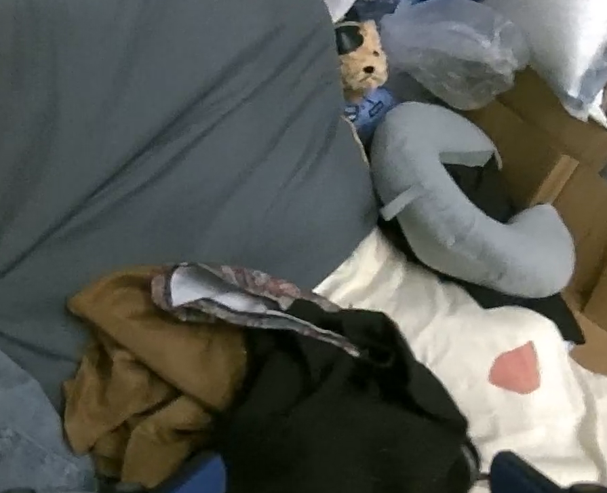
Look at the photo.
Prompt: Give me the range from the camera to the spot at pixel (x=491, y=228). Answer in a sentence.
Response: Its depth is about 528 millimeters.

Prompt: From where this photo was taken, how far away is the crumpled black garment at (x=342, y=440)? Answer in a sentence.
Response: I'd estimate 308 millimeters.

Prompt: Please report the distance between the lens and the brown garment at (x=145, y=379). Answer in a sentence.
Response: I'd estimate 353 millimeters.

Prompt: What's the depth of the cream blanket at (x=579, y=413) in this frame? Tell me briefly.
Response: Close to 469 millimeters.

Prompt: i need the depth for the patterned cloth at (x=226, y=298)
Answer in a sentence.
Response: That's 382 millimeters.

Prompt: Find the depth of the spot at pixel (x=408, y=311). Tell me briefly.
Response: Somewhere near 531 millimeters.

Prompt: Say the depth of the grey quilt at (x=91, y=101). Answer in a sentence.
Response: It's roughly 363 millimeters from the lens.

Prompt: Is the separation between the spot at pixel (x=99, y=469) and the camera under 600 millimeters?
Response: Yep.

